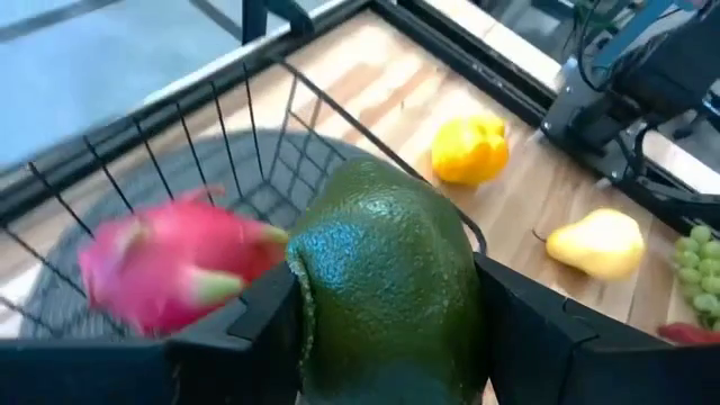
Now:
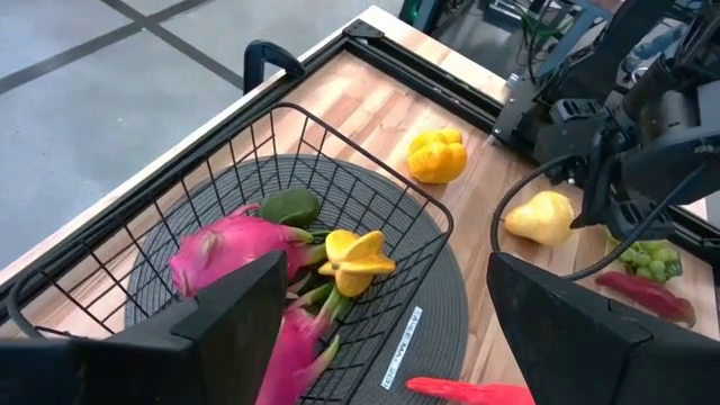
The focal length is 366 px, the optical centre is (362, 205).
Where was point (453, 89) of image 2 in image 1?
[497, 69]
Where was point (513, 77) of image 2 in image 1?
[571, 61]
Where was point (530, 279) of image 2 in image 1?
on the gripper
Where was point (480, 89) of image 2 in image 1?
[530, 72]
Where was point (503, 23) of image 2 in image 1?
[553, 9]
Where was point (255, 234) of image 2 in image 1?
[199, 237]
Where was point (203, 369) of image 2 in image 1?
on the gripper
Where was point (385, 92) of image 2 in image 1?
[412, 64]
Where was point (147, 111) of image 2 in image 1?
[162, 71]
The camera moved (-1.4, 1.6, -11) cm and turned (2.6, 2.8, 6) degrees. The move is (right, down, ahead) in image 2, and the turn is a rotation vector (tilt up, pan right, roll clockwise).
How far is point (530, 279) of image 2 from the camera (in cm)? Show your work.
Same point in image 1: it moves with the camera, so can't triangulate
Estimated depth ≈ 8.6 cm
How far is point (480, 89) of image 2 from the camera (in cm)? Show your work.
Same point in image 1: (530, 72)
Lens distortion: small
Corrected for the turn = (530, 72) rotated by (-2.6, -2.8, -6) degrees = (493, 78)
Disparity in x = 493 − 480 = 13 px
Pixels from centre = 493 − 362 = 131 px
Depth = (focal length × move right − pixels from centre × move ahead) / disparity = (366 × (-1.4) − 131 × (-11)) / 13 = (-512.4 − (-1441)) / 13 = 928.6 / 13 = 71.4 cm
